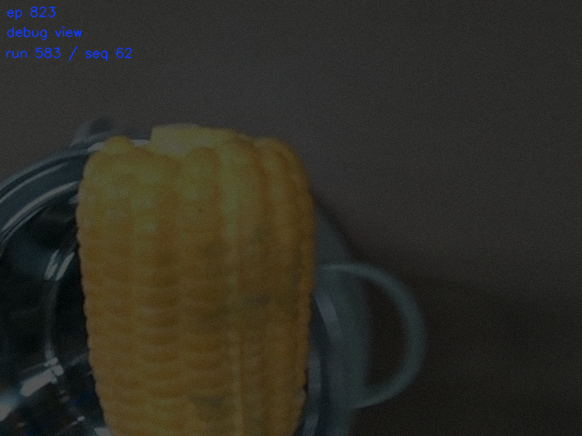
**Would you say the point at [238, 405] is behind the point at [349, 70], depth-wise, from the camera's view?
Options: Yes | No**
No

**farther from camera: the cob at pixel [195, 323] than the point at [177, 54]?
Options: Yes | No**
No

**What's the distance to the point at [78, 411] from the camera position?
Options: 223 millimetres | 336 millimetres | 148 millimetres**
336 millimetres

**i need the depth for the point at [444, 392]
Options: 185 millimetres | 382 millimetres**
382 millimetres

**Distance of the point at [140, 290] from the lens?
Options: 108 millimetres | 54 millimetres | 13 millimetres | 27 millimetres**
108 millimetres

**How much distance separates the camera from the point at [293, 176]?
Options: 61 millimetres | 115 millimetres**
115 millimetres

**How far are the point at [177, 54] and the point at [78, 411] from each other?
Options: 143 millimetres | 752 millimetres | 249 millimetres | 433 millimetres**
249 millimetres

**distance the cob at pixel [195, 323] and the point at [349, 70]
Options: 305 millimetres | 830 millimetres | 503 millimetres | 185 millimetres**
305 millimetres

